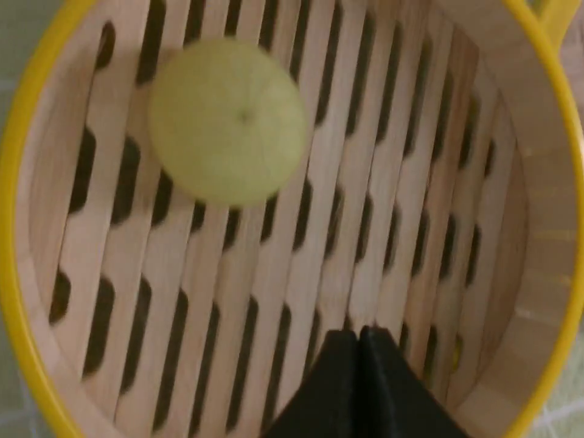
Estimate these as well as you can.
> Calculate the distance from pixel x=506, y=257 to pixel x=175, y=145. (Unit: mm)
155 mm.
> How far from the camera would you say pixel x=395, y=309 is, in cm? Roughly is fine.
23 cm.
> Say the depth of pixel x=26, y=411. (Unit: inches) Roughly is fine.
9 in.
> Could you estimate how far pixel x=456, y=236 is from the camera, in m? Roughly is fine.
0.24 m.
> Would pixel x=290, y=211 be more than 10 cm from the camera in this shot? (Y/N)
Y.
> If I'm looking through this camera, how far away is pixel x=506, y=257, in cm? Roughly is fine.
25 cm.
